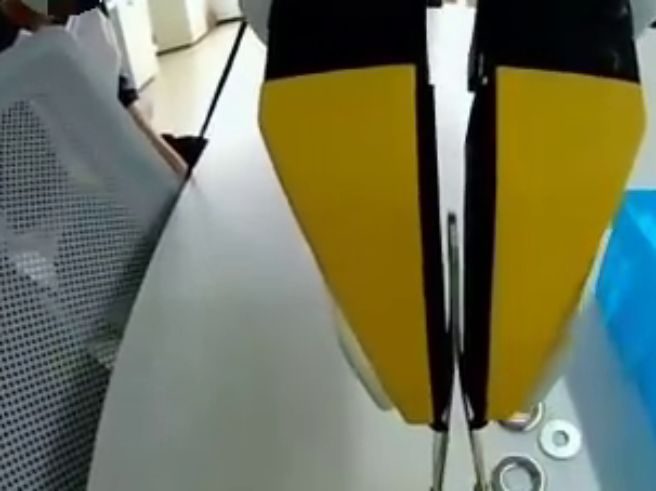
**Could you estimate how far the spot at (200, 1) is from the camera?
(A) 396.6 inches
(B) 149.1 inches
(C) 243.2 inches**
B

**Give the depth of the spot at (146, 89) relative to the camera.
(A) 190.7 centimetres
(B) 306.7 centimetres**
B

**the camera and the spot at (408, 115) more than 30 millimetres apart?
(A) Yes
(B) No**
A

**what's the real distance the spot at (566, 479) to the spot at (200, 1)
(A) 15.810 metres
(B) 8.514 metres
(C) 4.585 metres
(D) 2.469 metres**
C

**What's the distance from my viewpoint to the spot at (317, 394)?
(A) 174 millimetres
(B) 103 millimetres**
A

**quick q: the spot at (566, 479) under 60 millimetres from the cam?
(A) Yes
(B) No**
B

